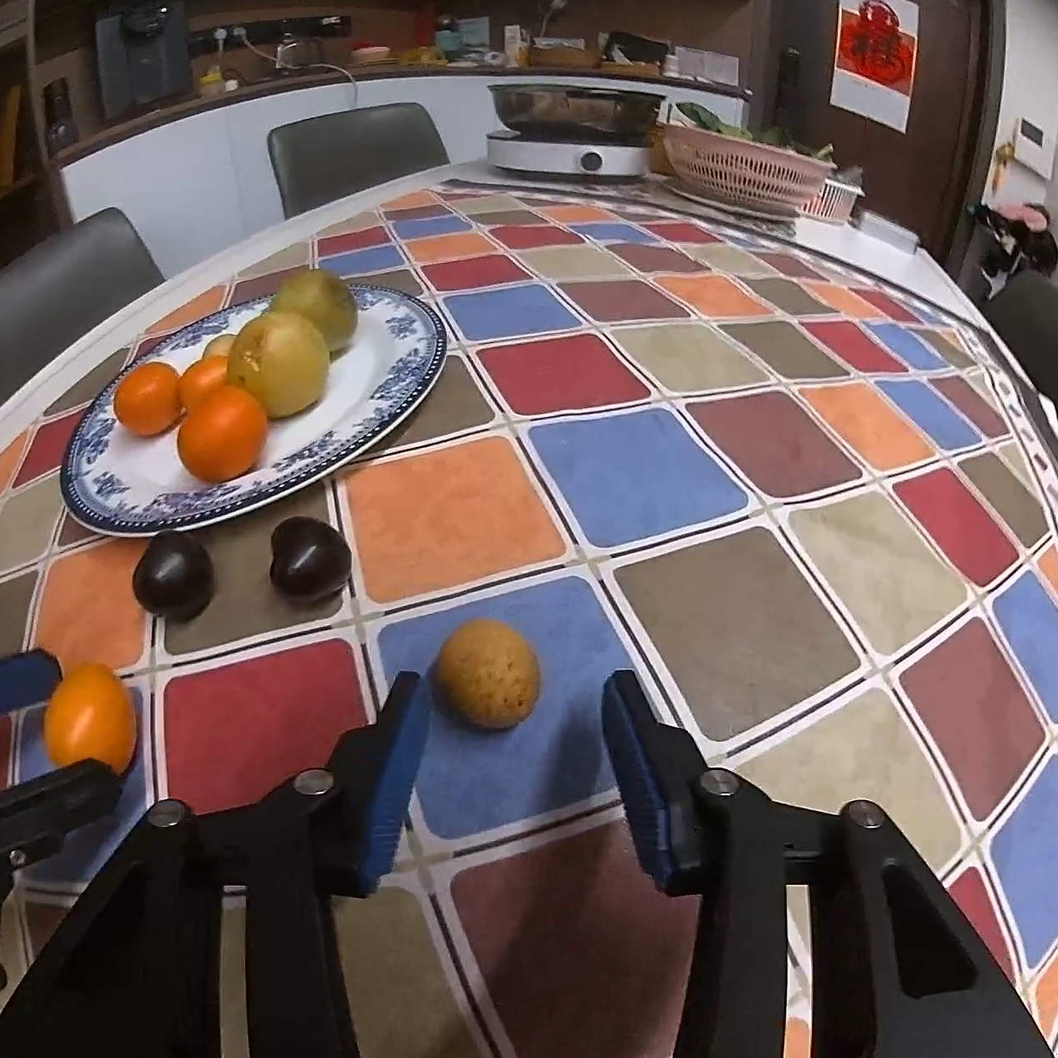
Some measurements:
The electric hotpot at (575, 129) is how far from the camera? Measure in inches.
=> 20.6 in
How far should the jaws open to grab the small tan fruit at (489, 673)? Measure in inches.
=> 1.1 in
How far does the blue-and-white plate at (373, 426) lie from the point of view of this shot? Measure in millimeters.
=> 194 mm
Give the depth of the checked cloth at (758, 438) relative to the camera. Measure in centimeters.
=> 21.2 cm
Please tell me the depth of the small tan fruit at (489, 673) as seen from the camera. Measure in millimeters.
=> 121 mm
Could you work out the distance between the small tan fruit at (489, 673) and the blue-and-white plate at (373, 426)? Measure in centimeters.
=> 11.7 cm
